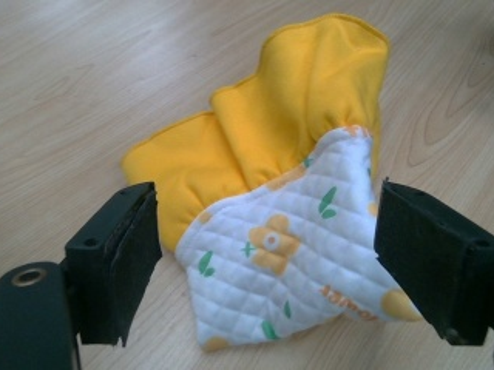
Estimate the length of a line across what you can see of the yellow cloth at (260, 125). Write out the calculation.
Physical span ≈ 16.7 cm
Edge pixels: (129, 180), (381, 76)
Span in pixels = √((381 - 129)² + (180 - 76)²) = 273 px
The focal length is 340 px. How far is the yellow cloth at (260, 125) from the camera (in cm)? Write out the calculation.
Depth = focal length × physical span / span in pixels = 340 × 16.7 / 273 = 20.8 cm
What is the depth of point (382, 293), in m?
0.132
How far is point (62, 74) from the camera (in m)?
0.302
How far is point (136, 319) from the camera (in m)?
0.189
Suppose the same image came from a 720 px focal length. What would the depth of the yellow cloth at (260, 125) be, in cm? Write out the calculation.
Depth = focal length × physical span / span in pixels = 720 × 16.7 / 273 = 44.0 cm
